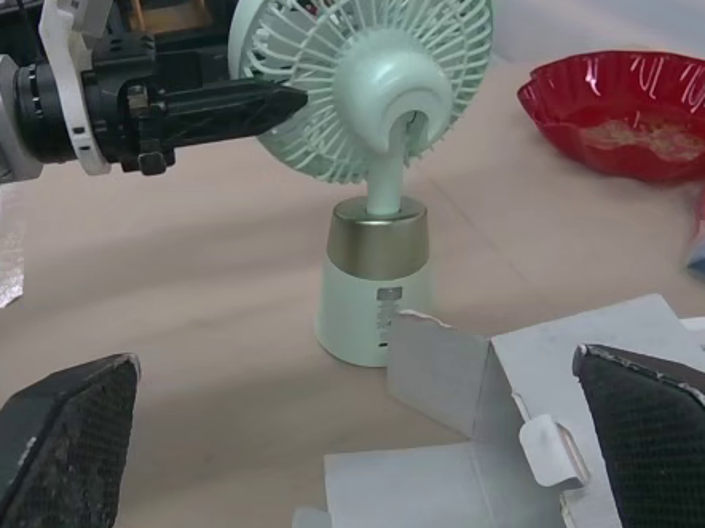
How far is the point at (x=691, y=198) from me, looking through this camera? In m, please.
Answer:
0.554 m from the camera.
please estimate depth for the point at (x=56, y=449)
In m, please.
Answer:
That's 0.066 m.
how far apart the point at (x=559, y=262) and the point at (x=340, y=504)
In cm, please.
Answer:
About 26.3 cm.
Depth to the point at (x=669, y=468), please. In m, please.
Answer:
Approximately 0.078 m.
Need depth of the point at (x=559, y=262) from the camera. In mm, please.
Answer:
The camera is 486 mm from the point at (x=559, y=262).
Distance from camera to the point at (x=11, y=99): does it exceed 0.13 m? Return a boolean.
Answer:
true
